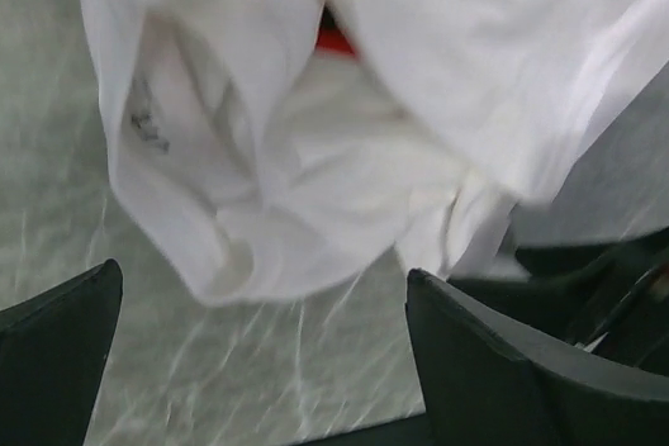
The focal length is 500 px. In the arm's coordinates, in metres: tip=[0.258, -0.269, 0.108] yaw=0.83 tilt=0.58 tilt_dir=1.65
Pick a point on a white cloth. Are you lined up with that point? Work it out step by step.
White cloth: pixel (274, 164)
Spot straight below the gripper: (183, 167)
Error right in the picture ≈ 0.045 m
Error up in the picture ≈ -0.005 m
Picture right, in the arm's axes = (cos(yaw), sin(yaw)) = (cos(0.83), sin(0.83)) = (0.675, 0.738)
Picture up, in the arm's axes = (-sin(yaw), cos(yaw)) = (-0.738, 0.675)
Move = error right × picture right + error up × picture up = 0.045 × (0.675, 0.738) + (-0.005) × (-0.738, 0.675) = (0.034, 0.030) m
Target = tip + move = (0.258, -0.269) + (0.034, 0.030) = (0.292, -0.239) m
Distance to move = √(0.034² + 0.030²) = 0.045 m
Lined up (within 0.02 m)? 0.045 ≥ 0.02, so no
